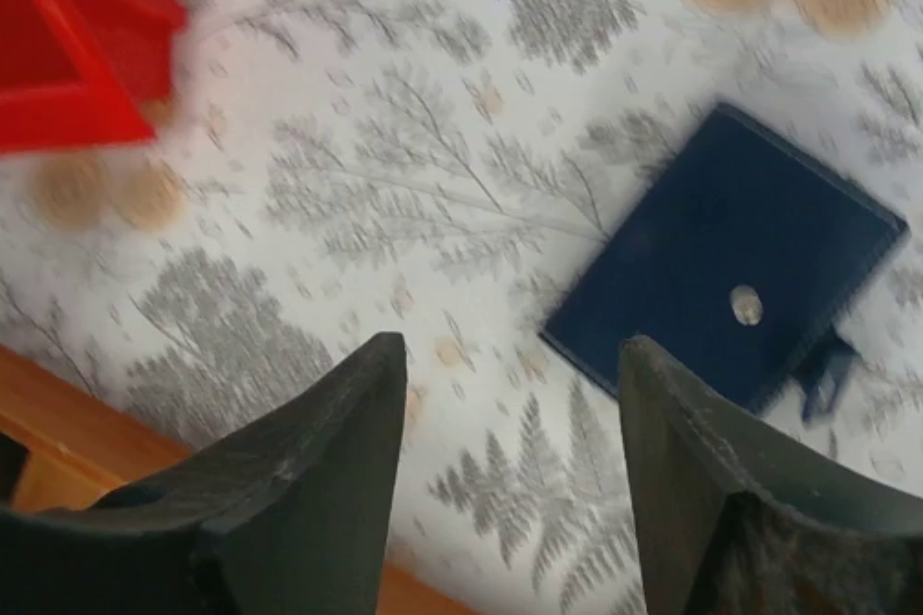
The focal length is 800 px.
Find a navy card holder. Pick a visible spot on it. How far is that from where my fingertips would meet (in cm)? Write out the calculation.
Where the fingertips would meet: at (510, 352), depth ~ 14.9 cm
Navy card holder: at (751, 240), depth ~ 25.9 cm
Forward = object depth - fingertip depth = 25.9 - 14.9 = 11.0 cm
Right of the fingertips ~ 7.8 cm
Down from the fingertips ~ -2.3 cm
Distance = sqrt(forward**2 + right**2 + down**2) = sqrt(11.0**2 + 7.8**2 + (-2.3)**2) = 13.7 cm
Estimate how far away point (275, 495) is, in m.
0.075
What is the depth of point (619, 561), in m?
0.279
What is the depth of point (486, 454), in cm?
29.3
